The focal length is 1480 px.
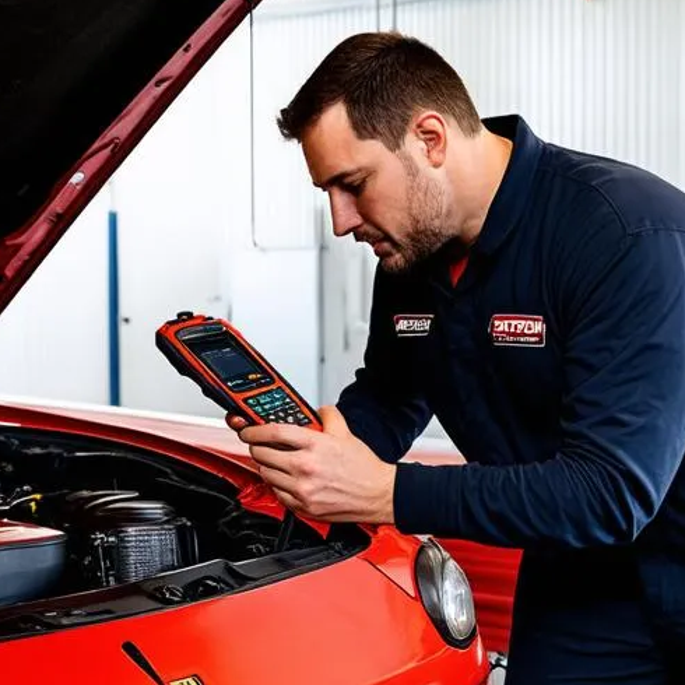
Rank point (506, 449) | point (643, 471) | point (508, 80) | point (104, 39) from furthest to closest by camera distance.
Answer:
point (508, 80) → point (104, 39) → point (506, 449) → point (643, 471)

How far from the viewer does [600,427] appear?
185 centimetres

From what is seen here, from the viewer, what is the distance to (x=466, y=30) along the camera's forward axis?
7561mm

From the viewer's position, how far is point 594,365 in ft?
6.24

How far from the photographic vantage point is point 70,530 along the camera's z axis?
2.46m

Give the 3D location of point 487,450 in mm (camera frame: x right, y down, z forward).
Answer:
(213, 160, 2176)

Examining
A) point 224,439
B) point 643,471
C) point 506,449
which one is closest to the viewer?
point 643,471

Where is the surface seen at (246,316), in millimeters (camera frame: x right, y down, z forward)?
(-572, -151, 8920)

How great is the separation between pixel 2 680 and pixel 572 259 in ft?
2.99

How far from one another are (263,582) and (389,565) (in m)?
0.25

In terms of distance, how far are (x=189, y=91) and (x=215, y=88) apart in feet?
0.82

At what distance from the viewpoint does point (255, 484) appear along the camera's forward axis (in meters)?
2.78

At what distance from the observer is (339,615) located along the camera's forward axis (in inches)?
85.7

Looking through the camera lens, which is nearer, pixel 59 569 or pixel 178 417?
pixel 59 569

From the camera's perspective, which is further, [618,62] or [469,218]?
[618,62]

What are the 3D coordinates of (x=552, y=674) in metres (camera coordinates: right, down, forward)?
(0.31, 0.48, 2.12)

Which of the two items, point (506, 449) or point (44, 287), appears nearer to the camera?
point (506, 449)

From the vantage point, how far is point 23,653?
6.15 ft

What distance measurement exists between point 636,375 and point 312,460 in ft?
1.40

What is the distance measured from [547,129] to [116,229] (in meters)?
3.79

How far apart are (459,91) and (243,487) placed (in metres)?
1.03

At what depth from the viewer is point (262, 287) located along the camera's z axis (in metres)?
8.80

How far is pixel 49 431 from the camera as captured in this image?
3005mm
